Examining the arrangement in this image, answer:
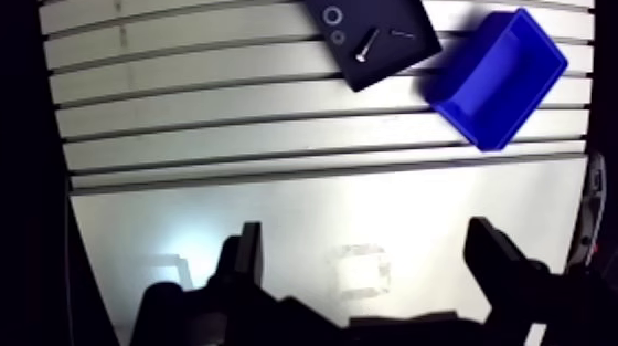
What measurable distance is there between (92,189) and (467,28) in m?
0.566

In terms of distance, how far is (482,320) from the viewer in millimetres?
669

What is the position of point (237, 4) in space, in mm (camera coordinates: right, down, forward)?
(-87, -209, 492)

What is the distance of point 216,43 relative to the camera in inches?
19.94

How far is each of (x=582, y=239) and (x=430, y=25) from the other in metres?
0.457

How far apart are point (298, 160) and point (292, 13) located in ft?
0.629

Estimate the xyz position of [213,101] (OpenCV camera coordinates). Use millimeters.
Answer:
(-121, -92, 526)

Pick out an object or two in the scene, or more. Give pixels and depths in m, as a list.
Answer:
- silver bolt (361, 56): 0.495 m
- blue bin (498, 77): 0.533 m
- smaller screw (404, 34): 0.499 m

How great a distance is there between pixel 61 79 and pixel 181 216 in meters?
0.259

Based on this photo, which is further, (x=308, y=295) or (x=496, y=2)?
(x=308, y=295)

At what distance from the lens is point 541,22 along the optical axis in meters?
0.507

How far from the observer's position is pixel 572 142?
57.6 cm

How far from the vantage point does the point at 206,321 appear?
4.75 inches

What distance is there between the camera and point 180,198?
0.557 meters

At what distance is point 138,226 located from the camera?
569mm

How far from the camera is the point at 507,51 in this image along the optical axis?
0.520 m

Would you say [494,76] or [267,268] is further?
[267,268]

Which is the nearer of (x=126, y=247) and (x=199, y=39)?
(x=199, y=39)
